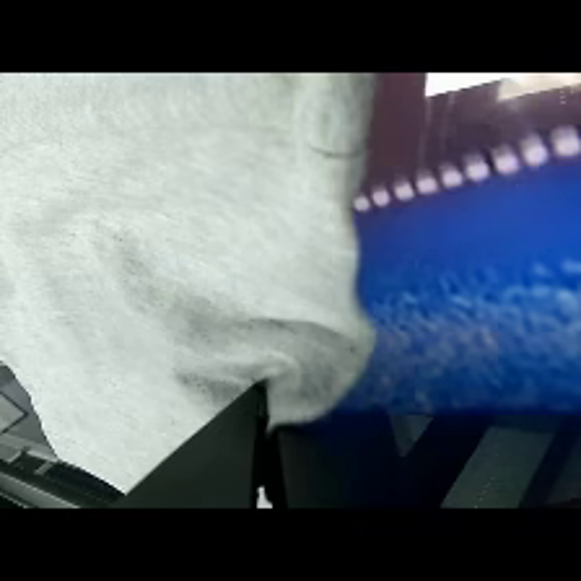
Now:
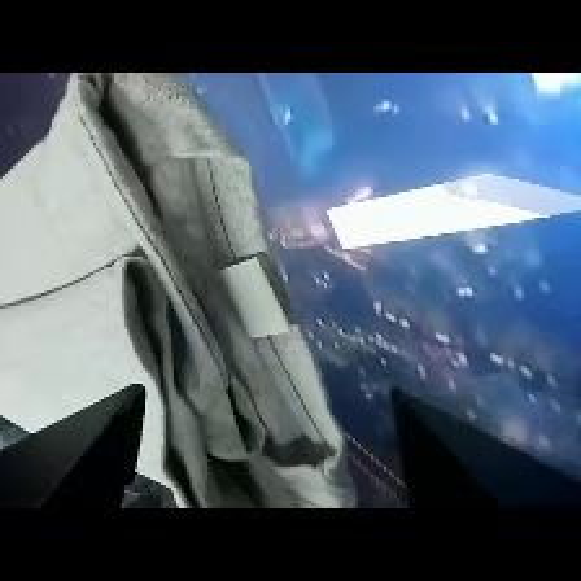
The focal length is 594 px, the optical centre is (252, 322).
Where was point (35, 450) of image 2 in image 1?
on the gripper
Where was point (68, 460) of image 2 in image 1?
on the gripper
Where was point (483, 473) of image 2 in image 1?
on the gripper
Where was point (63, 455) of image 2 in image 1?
on the gripper
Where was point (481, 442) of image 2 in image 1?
on the gripper
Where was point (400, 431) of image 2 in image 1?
on the gripper
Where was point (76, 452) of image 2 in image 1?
on the gripper
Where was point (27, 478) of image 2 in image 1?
on the gripper
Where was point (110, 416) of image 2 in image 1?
on the gripper
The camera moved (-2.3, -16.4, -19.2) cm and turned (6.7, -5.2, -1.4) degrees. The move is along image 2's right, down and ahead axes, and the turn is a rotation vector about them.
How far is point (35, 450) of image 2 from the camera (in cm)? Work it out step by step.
Same point in image 1: it moves with the camera, so can't triangulate
Depth by eye ≈ 14.7 cm
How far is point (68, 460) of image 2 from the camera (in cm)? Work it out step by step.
Same point in image 1: it moves with the camera, so can't triangulate
Depth by eye ≈ 14.3 cm
